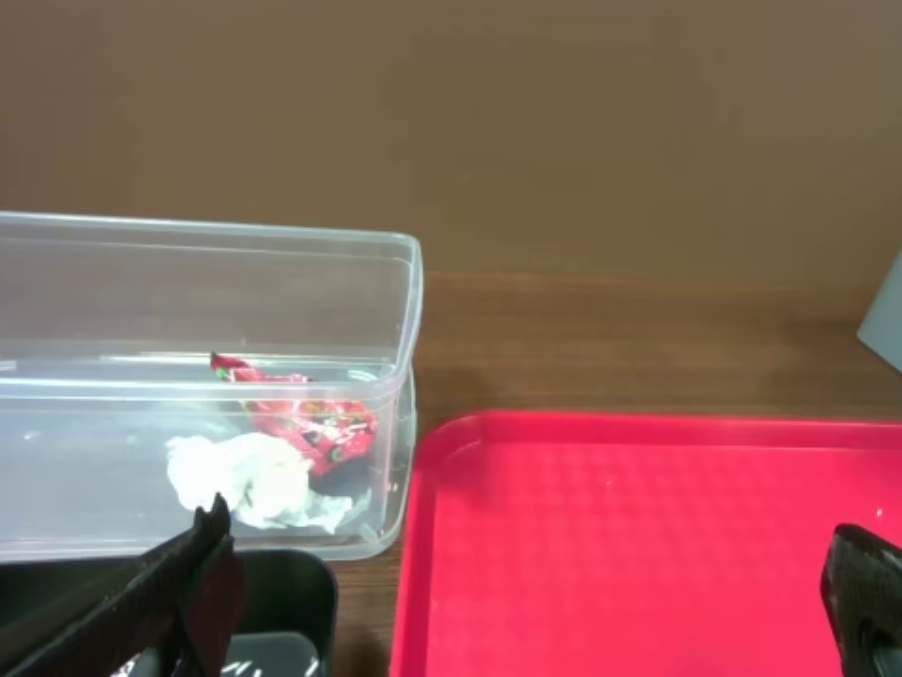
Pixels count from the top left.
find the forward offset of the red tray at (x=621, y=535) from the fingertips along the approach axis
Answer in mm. about 176 mm
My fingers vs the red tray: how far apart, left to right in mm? 47 mm to the right
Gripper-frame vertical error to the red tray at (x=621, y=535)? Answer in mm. 165 mm down
